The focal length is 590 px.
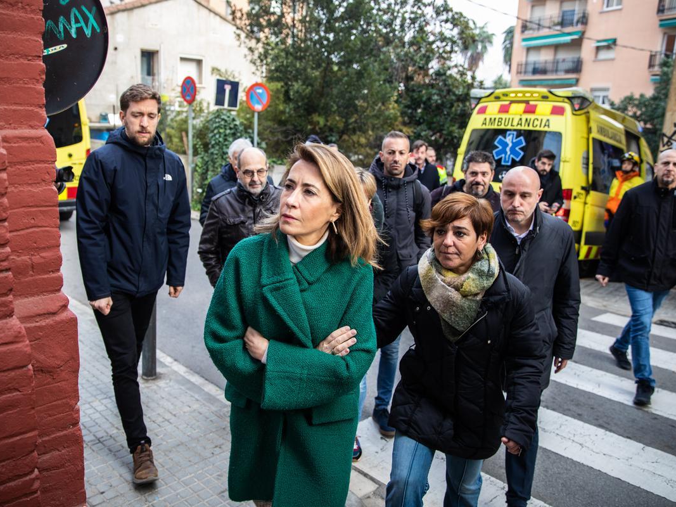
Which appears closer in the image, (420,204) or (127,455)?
(127,455)

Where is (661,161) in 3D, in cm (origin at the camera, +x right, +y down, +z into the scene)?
(290, -82, 535)

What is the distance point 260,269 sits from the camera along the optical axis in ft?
7.01

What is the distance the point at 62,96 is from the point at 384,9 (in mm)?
15001

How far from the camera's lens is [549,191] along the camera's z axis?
8.08 m

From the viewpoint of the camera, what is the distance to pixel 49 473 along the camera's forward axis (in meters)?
2.59

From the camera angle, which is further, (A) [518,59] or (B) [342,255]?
(A) [518,59]

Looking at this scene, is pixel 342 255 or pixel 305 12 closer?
pixel 342 255

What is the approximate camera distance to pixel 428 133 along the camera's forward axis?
18.6 metres

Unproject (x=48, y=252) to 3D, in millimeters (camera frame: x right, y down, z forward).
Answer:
(-1268, -4, 2554)

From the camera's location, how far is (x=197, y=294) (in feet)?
25.6

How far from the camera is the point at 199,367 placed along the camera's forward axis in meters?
5.41

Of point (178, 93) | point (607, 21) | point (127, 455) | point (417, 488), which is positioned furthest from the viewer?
point (607, 21)

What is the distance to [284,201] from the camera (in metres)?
2.17

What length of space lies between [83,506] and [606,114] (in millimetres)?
9965

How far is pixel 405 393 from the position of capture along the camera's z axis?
9.08 feet

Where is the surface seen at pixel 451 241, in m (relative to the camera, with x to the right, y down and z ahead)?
(0.52, -0.06, 2.70)

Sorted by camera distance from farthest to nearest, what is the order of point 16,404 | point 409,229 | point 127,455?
point 409,229 > point 127,455 > point 16,404

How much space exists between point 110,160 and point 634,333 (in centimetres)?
457

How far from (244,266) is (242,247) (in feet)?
0.30

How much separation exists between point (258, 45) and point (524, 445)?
14857mm

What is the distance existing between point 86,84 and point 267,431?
5.93ft

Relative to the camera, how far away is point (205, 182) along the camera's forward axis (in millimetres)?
16332
